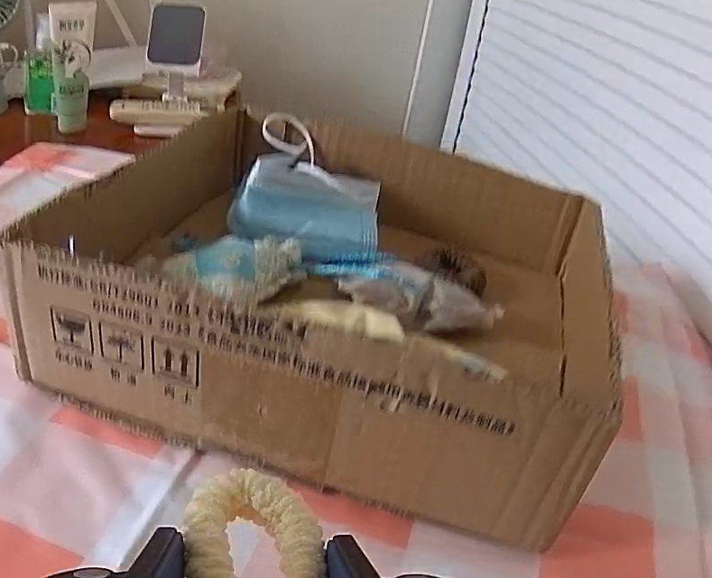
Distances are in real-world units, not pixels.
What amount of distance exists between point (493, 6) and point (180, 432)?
846 mm

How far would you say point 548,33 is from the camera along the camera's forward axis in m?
0.757

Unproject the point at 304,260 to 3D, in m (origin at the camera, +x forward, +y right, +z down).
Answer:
(0.375, -0.028, -0.016)

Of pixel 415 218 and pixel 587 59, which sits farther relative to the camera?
pixel 587 59

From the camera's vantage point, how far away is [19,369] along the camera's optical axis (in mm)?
277

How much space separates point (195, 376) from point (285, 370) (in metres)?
0.039

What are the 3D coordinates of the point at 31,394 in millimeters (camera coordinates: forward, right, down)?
(284, -150, 46)

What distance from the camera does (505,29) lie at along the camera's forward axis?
873mm

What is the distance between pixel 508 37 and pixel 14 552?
33.76 inches

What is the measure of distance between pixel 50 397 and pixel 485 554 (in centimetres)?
20.5

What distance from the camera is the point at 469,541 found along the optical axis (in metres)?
0.256

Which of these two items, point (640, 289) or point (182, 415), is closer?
point (182, 415)

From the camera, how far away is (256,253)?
329mm

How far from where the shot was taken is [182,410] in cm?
26.3

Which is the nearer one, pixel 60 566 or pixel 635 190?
pixel 60 566

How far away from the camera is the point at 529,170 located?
79.9cm

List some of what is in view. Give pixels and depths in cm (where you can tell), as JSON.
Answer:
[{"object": "cream fluffy scrunchie", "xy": [250, 561]}, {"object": "open cardboard box", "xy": [280, 397], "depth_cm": 24.5}, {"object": "dark hair tie", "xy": [456, 268]}]

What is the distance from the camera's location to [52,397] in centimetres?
28.5
